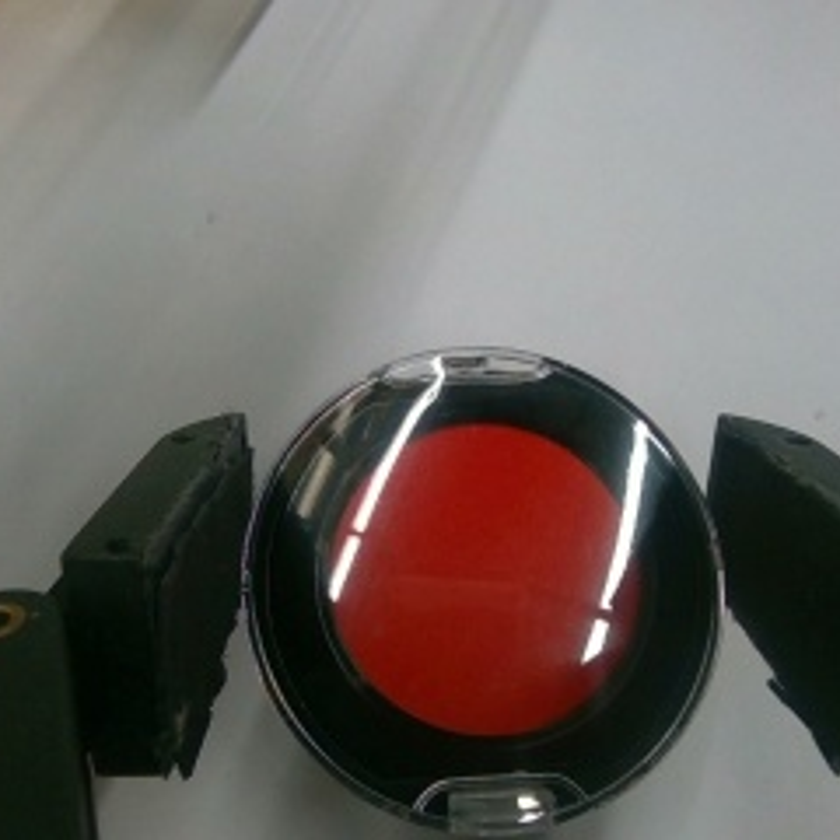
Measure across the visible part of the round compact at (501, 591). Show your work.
Real size ~ 5.1 cm
Edge pixels: (250, 591), (719, 591)
Apparent size = 719 - 250 = 469 px
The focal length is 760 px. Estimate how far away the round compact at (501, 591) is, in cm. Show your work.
Depth = focal length * real size / apparent size = 760 * 5.1 / 469 = 8.3 cm
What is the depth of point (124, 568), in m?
0.07
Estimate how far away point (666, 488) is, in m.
0.09
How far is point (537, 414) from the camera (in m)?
0.09
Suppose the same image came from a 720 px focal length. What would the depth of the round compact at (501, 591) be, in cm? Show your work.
Depth = focal length * real size / apparent size = 720 * 5.1 / 469 = 7.8 cm
